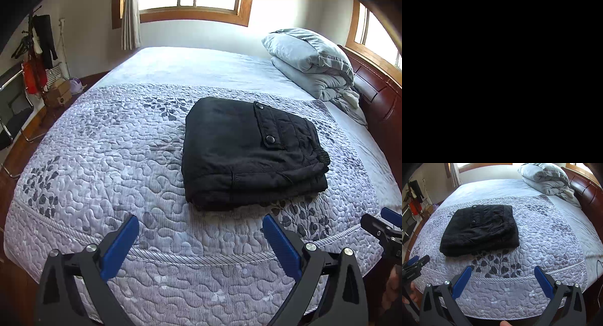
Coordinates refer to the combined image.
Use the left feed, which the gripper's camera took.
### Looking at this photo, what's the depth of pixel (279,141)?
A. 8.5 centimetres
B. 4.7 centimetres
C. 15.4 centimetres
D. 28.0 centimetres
D. 28.0 centimetres

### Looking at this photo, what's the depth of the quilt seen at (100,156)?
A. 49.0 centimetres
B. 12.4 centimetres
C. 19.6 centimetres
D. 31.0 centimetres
D. 31.0 centimetres

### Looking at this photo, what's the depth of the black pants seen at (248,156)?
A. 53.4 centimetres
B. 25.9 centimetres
B. 25.9 centimetres

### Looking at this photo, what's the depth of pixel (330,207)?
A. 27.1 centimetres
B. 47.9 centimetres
A. 27.1 centimetres

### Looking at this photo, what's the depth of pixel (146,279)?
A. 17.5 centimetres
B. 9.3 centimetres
A. 17.5 centimetres

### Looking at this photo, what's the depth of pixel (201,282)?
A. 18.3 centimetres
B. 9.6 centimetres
A. 18.3 centimetres

